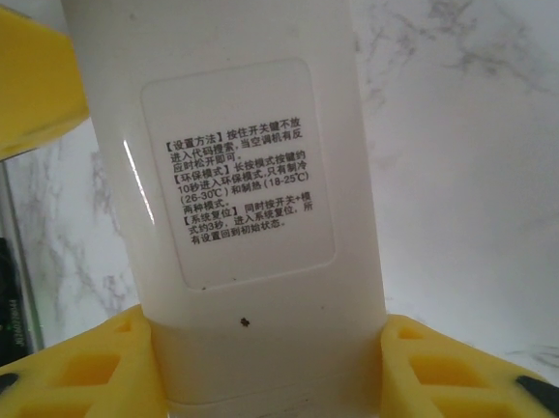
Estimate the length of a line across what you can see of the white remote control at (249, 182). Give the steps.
True size ≈ 5.1 cm
Edge pixels: (114, 198), (368, 168)
Apparent size = sqrt((368 - 114)^2 + (198 - 168)^2) = 256 px
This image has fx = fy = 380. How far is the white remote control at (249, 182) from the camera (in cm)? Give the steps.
Depth = focal length * true size / apparent size = 380 * 5.1 / 256 = 7.6 cm
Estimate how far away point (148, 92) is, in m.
0.068
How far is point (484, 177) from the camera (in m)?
0.175
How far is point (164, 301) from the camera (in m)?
0.076
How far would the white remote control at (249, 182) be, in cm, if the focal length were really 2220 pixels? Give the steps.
Depth = focal length * true size / apparent size = 2220 * 5.1 / 256 = 44.2 cm
